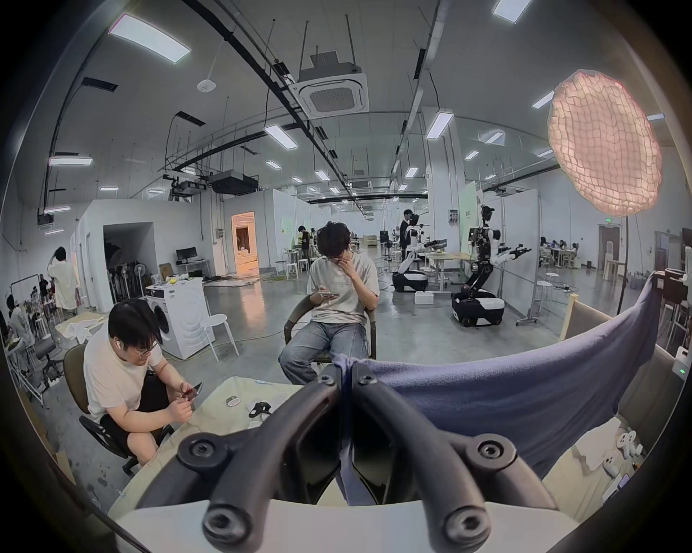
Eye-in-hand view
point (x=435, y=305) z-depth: 313.4 cm
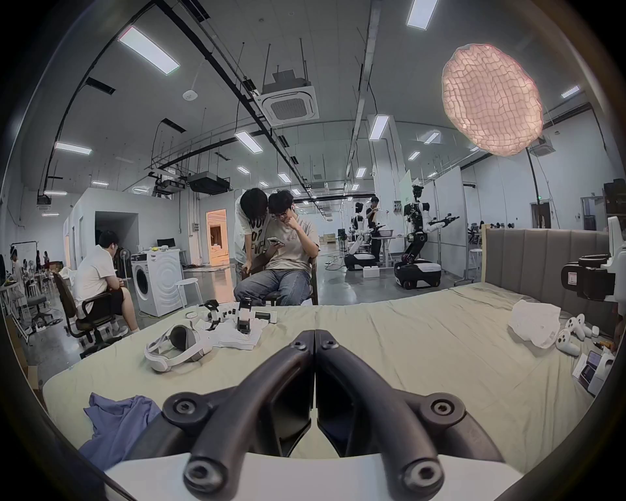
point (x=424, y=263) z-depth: 241.8 cm
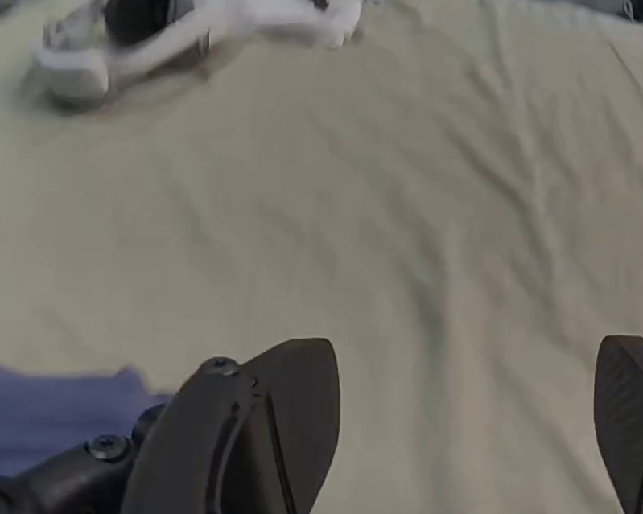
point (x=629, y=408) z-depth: 8.6 cm
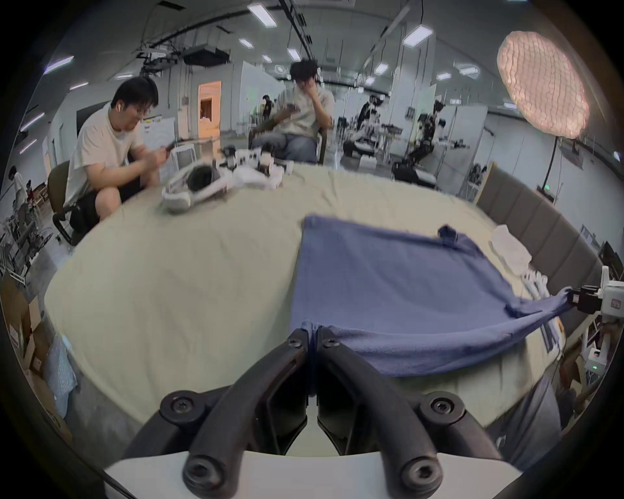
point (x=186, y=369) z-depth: 17.5 cm
